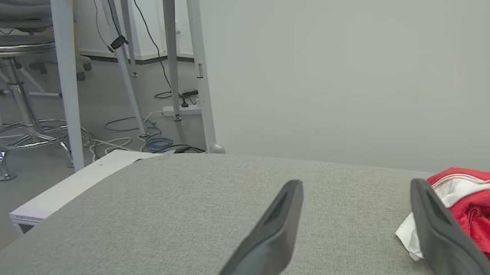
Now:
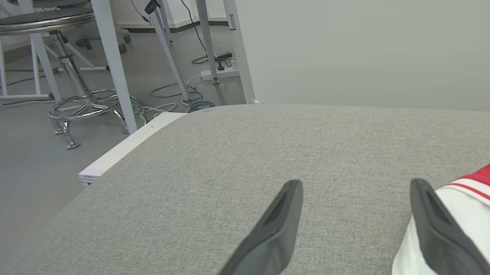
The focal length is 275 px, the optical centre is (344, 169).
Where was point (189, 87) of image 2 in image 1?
[147, 122]
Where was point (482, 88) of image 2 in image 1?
[431, 148]
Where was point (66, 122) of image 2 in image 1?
[4, 151]
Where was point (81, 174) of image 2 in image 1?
[12, 214]
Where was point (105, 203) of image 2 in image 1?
[37, 260]
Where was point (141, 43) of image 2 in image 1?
[102, 72]
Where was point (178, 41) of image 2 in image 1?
[142, 74]
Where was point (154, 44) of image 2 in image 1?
[116, 75]
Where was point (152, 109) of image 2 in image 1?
[104, 142]
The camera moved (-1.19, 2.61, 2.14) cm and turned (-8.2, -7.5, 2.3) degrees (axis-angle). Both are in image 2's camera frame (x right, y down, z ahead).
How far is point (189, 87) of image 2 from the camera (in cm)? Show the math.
Same point in image 1: (147, 122)
Lens distortion: small
With the camera's turn undone = (147, 122) rotated by (8.2, 7.5, -2.3) degrees = (190, 93)
Parallax in y = 93 - 87 = 6 px, too small to triangulate
Depth ~ 151.1 cm
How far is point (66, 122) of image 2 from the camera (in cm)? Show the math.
Same point in image 1: (4, 151)
Lens distortion: too large to triangulate
Depth ~ 101.7 cm
